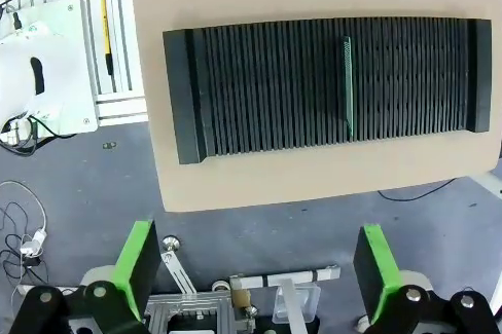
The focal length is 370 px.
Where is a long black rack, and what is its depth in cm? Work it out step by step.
Pixel: (261, 88)
Opposite edges: (325, 18), (339, 143)
Apparent size = √((339 − 325)² + (143 − 18)²) = 126 px
Actual size ≈ 17.9 cm
Depth = focal length × actual size / apparent size = 370 × 17.9 / 126 = 52.6 cm
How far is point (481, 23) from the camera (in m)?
0.464
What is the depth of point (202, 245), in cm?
159.0
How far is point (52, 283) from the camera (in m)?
1.611
